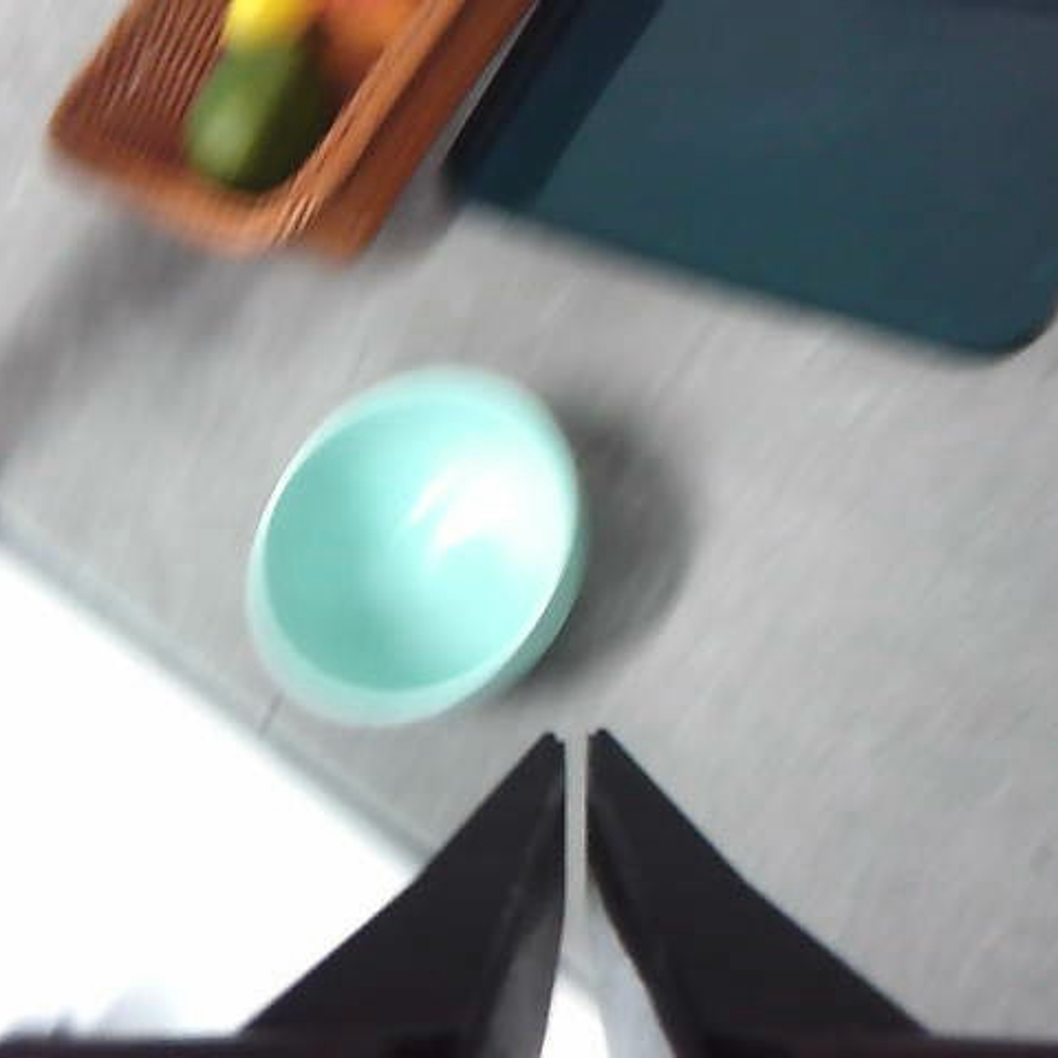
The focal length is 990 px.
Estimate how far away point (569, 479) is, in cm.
32.3
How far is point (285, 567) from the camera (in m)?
0.35
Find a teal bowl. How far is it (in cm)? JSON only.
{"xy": [417, 552], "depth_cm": 38.7}
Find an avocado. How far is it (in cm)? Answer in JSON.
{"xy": [267, 109], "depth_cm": 45.5}
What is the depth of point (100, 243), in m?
0.54
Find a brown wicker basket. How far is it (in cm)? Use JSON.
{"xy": [120, 115], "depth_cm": 50.3}
